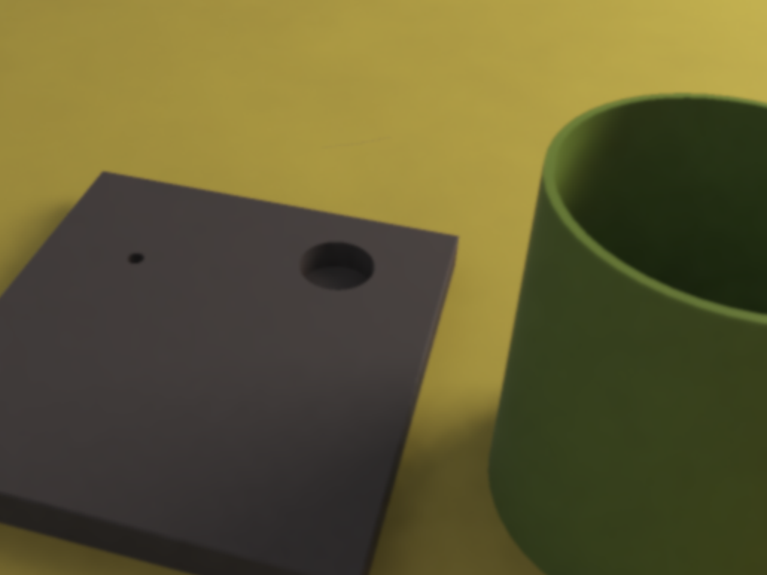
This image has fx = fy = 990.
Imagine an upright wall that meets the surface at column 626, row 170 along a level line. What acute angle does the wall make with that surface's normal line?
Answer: 90°.
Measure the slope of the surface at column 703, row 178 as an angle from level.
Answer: 90°.
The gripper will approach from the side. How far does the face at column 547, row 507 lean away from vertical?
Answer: 0°.
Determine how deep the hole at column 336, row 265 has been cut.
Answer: 0.009 meters.
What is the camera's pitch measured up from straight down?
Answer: 49°.
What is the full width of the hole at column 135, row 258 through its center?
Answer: 0.005 meters.
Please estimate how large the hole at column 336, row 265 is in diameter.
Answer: 0.022 meters.
